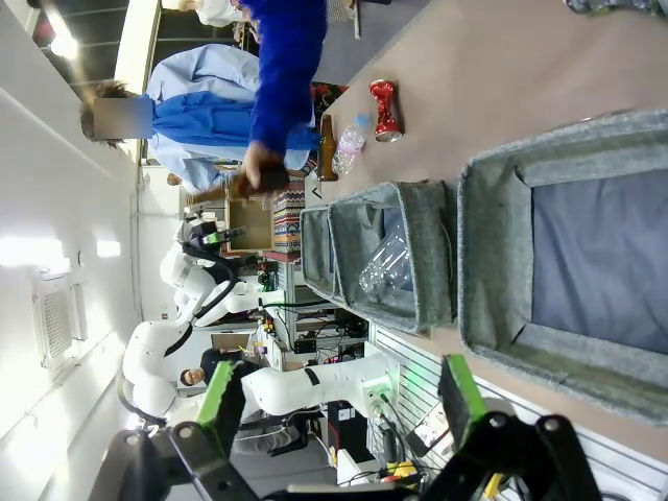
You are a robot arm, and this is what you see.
### Is pixel <57, 191> farther from the camera than pixel <382, 96>, or is it the other way around?
pixel <57, 191>

### Camera distance of pixel <44, 451>? In centimeters, please.
approximately 174.3 centimetres

### Measure the straight-line distance from pixel <44, 451> to pixel <78, 256>. In centimeters, please.
approximately 191.0 centimetres

### Need depth of pixel <78, 256> from the camera. In centimeters, please.
approximately 303.6 centimetres

### whats closer to the camera pixel <375, 384> or pixel <551, 359>
pixel <551, 359>

### Camera distance of pixel <483, 307>? In centimeters, please.
approximately 41.8 centimetres

### Measure pixel <382, 96> to pixel <375, 384>, straight line. In centimeters, please.
approximately 75.7 centimetres

### How far is pixel <551, 359> from pixel <57, 191>? In centimeters, please.
approximately 355.1 centimetres

